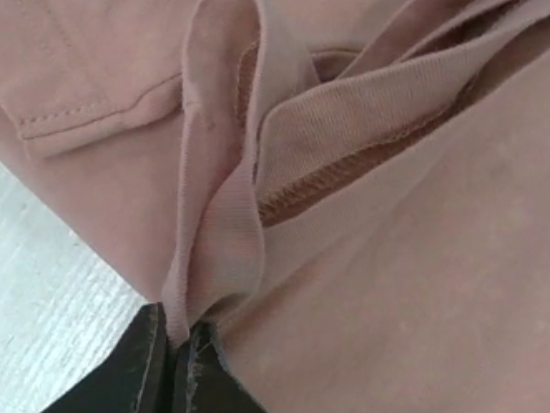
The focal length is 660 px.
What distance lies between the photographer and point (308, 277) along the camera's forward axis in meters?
0.189

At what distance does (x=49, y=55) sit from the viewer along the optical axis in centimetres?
17.6

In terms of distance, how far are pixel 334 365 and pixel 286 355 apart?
0.050ft

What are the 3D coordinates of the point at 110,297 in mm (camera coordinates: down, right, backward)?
(29, -52, -202)

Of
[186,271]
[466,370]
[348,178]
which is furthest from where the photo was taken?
[466,370]

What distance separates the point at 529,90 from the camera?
21.4 cm

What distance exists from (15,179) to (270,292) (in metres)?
0.090

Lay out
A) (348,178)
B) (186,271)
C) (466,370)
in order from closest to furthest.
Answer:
(186,271)
(348,178)
(466,370)

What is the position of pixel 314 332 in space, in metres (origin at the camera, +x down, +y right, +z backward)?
(0.037, 0.011, -0.192)

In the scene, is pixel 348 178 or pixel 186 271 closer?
pixel 186 271

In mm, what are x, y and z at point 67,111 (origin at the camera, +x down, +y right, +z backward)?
(-26, -57, -175)

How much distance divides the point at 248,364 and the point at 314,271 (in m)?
0.033

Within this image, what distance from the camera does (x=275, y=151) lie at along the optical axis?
16.1cm

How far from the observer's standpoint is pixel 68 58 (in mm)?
177

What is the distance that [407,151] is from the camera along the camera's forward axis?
0.183m

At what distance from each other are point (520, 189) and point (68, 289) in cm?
14.4

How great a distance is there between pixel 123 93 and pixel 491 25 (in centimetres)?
10.0

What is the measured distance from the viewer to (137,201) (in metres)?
0.183

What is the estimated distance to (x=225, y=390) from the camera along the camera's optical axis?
9.3 cm

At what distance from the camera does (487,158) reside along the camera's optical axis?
21.0cm
